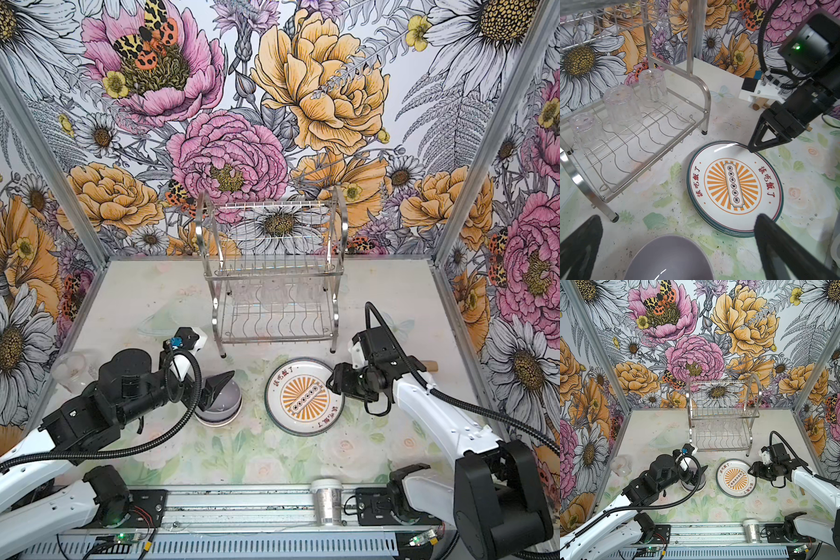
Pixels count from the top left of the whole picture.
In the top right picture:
Question: Under 350 mm from my fingertips to the lavender bowl at pixel 669,259?
[1] No
[2] Yes
Answer: 2

